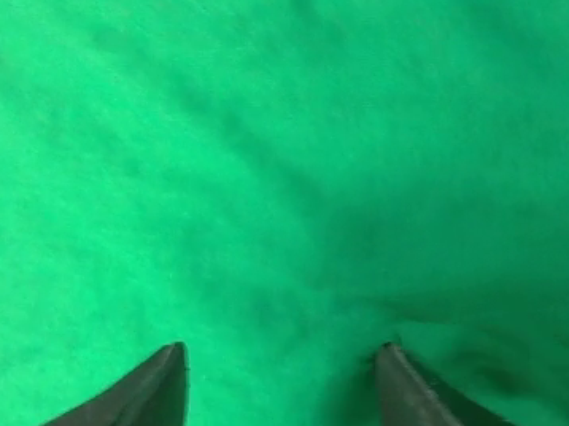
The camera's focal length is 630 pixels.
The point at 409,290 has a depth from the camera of 16.0 centimeters.
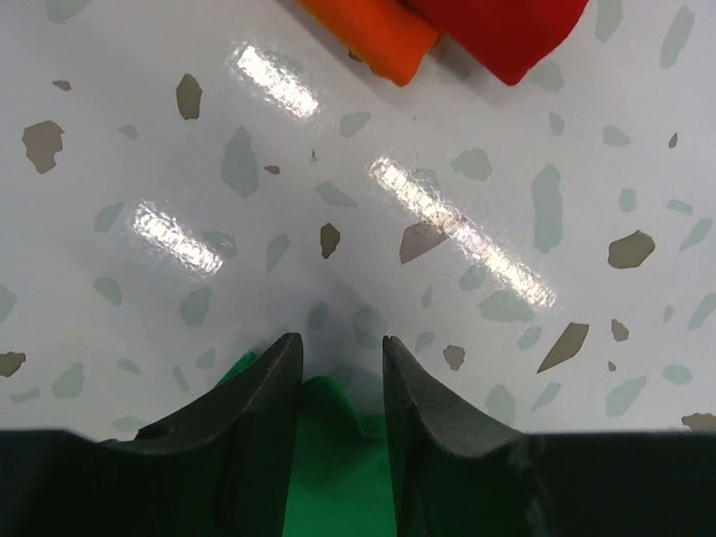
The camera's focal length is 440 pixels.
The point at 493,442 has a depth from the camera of 6.6 centimeters.
